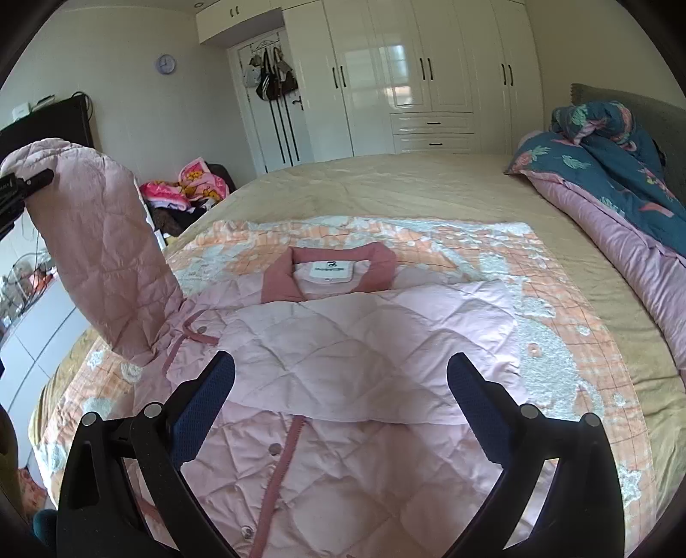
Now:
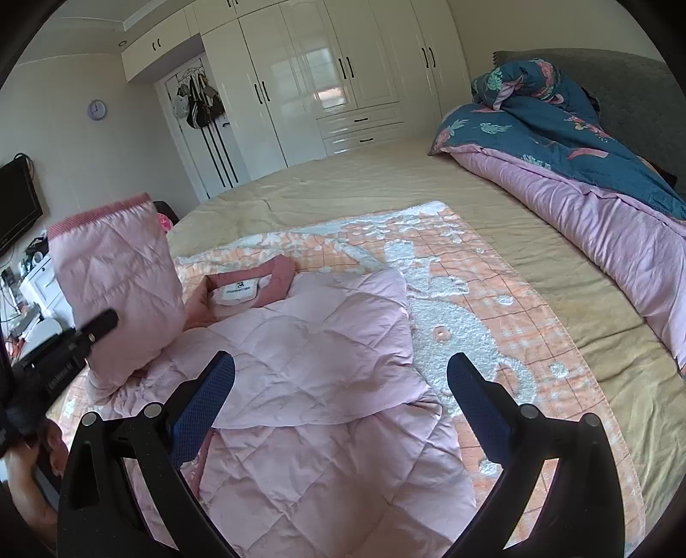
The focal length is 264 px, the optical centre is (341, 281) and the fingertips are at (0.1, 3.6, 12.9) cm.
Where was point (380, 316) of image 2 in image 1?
[499, 325]
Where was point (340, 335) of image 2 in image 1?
[462, 337]
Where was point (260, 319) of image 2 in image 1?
[372, 305]
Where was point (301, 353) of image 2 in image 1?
[421, 349]
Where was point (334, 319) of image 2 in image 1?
[455, 320]
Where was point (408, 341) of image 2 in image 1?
[518, 352]
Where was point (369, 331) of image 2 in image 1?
[490, 337]
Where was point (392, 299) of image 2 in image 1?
[506, 311]
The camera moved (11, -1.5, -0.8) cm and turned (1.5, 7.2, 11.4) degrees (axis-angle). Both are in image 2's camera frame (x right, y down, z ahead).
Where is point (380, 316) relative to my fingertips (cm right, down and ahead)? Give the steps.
Match in image 1: (499, 325)
Lens distortion: too large to triangulate
Estimated depth ≈ 28.6 cm
Right of the camera ≈ 4.4 cm
Down from the camera ≈ 3.9 cm
From the fingertips = (right, down, depth) − fingertips = (4.4, 3.9, 28.6) − (0.1, 3.6, 12.9) = (4.3, 0.3, 15.7) cm
Would closing now pinch that exact spot? no
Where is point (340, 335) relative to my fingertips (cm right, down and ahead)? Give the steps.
Match in image 1: (462, 337)
Lens distortion: too large to triangulate
Estimated depth ≈ 28.3 cm
Right of the camera = (x − centre x) × depth / focal length = (340 − 341) × 28.3 / 264 = -0.1 cm
Down from the camera = (y − centre y) × depth / focal length = (335 − 281) × 28.3 / 264 = 5.8 cm
From the fingertips = (right, down, depth) − fingertips = (-0.1, 5.8, 28.3) − (0.1, 3.6, 12.9) = (-0.2, 2.2, 15.4) cm
Would closing now pinch that exact spot? no
